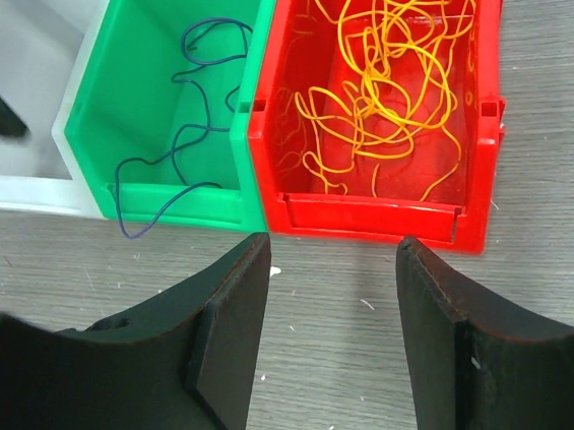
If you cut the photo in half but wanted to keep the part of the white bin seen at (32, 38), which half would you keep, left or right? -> left
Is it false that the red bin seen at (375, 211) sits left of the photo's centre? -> yes
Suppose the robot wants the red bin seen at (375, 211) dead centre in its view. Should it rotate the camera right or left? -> right
